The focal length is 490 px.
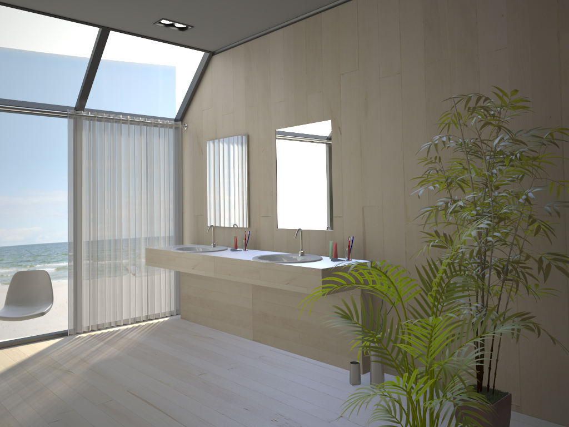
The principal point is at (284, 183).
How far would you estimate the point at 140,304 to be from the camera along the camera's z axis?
497 centimetres

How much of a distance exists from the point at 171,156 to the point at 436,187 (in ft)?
10.0

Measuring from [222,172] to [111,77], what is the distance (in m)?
11.3

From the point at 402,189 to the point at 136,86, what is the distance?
13.1 meters

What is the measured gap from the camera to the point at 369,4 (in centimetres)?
359

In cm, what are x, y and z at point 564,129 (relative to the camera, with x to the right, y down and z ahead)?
(124, -24, 218)

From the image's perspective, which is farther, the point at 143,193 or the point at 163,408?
the point at 143,193

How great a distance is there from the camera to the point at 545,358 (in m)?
2.68

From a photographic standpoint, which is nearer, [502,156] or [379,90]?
[502,156]

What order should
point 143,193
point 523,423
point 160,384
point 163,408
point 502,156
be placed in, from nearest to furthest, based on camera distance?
point 502,156
point 523,423
point 163,408
point 160,384
point 143,193

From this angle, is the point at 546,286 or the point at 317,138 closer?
the point at 546,286

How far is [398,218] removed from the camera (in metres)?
3.38

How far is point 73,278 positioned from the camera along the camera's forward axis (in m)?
4.52

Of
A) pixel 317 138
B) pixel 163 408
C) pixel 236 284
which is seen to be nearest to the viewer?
pixel 163 408

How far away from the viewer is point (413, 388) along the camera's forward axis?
2.00 meters

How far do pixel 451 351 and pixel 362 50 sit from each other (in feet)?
7.07

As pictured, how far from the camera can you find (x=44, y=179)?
1374 centimetres

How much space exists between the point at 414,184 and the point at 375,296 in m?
0.86

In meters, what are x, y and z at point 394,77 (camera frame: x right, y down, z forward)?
(0.76, -0.74, 3.42)

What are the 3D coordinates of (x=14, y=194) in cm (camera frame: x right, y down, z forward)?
(-732, 30, 1335)

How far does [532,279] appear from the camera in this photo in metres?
2.74

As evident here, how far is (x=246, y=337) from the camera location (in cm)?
437

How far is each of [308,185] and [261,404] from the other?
172 cm
